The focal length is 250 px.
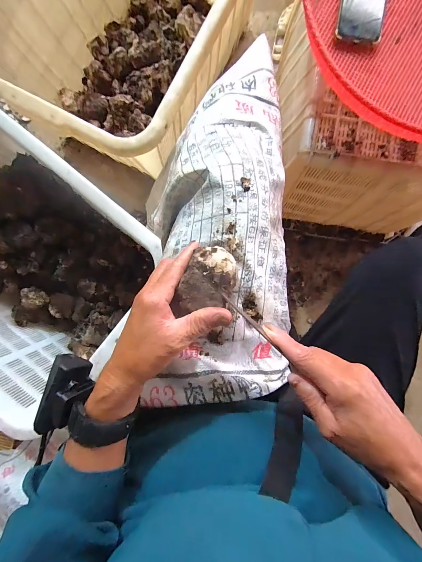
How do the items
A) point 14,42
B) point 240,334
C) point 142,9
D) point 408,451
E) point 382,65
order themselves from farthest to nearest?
point 142,9
point 14,42
point 382,65
point 240,334
point 408,451

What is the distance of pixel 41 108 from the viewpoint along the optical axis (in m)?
0.44

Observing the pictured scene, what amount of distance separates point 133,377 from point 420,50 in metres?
0.68

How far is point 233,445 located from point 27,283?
2.126 ft

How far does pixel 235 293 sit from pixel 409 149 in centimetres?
42.2

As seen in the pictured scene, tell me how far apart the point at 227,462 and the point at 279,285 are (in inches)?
8.18

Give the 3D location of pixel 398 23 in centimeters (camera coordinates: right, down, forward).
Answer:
(31.8, -43.5, 42.1)

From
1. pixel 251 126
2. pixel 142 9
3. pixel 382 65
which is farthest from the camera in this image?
pixel 142 9

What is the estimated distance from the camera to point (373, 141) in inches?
17.08

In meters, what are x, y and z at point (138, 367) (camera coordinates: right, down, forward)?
(-0.063, 0.076, 0.218)

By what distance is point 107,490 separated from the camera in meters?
0.24

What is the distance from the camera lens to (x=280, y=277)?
0.32 metres

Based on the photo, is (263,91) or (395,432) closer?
(395,432)

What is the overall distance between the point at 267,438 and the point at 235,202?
10.18 inches

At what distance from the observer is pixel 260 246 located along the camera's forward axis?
0.29 metres

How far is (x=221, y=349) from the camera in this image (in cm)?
30.2

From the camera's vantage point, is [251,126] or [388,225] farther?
[388,225]

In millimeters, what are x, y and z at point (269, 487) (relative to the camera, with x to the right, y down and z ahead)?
(55, 192, 231)

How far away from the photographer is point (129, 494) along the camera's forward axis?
27.1 centimetres

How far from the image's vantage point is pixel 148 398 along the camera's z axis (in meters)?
0.29

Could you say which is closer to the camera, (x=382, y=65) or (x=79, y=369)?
(x=79, y=369)

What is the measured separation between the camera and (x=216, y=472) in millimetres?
256

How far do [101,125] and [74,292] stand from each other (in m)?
0.47
